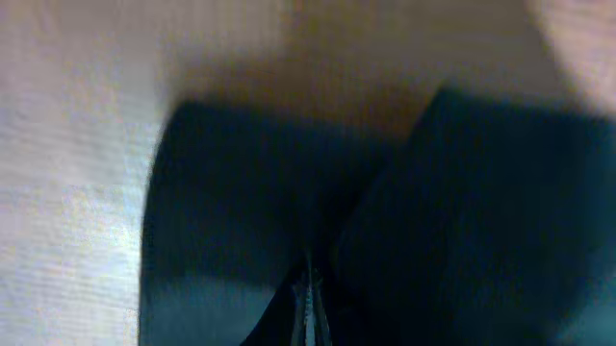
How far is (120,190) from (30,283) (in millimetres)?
42

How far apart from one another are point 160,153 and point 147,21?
0.104ft

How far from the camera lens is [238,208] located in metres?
0.088

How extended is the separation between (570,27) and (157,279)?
5.29 inches

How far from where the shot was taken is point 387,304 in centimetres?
10.1

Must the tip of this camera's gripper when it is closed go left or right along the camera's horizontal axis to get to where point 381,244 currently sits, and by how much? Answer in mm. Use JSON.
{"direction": "right", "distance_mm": 23}

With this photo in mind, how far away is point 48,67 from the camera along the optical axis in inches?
2.89

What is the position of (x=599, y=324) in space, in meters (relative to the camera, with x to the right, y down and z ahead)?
(0.104, 0.054, 0.112)

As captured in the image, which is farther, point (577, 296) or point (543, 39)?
point (577, 296)

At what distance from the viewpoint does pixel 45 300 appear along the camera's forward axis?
9.3 centimetres

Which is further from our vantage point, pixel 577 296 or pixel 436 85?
pixel 577 296

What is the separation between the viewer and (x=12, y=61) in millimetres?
72

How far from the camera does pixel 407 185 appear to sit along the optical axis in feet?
0.292

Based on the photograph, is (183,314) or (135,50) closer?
(135,50)

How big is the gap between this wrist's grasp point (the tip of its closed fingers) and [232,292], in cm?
2.3

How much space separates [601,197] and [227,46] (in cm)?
11.7

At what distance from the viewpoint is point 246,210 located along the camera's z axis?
0.088 m

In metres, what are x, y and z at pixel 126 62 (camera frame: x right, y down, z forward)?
(-0.044, -0.027, 0.075)

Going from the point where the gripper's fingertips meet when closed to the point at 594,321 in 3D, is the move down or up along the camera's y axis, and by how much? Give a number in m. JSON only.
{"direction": "down", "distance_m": 0.019}

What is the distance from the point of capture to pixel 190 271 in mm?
93

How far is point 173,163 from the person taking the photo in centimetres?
8.2

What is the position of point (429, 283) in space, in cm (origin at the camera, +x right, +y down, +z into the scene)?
(3.8, 3.5, 10.0)

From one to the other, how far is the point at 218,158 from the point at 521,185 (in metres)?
0.087

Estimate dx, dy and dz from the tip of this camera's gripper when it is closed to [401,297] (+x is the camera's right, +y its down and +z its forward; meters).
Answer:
(0.031, 0.007, 0.006)
